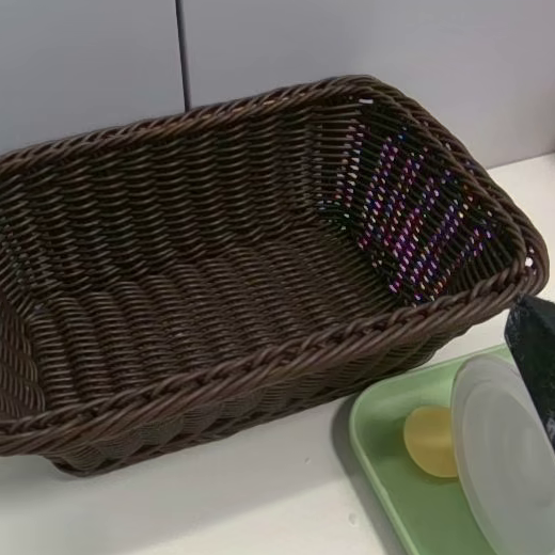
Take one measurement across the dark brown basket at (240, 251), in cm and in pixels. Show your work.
Real size ~ 18.9 cm
Opposite edges: (184, 113), (273, 417)
Size in pixels = sqrt((273 - 184)**2 + (417 - 113)**2) = 317 px
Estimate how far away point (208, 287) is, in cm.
45.4
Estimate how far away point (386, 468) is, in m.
0.37
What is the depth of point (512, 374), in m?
0.29
